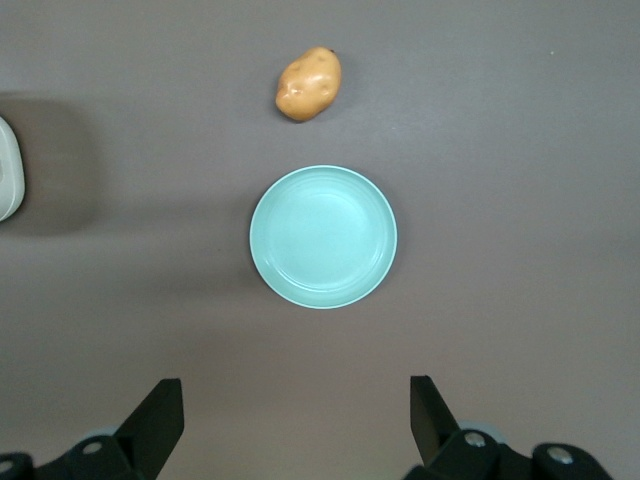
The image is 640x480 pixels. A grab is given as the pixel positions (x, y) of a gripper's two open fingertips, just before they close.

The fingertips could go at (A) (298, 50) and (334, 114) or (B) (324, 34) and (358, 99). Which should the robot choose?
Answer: A

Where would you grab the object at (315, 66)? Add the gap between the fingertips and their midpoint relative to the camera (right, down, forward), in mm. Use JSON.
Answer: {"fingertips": [[289, 56], [329, 118]], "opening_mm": 86, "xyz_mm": [-18, -188, 472]}

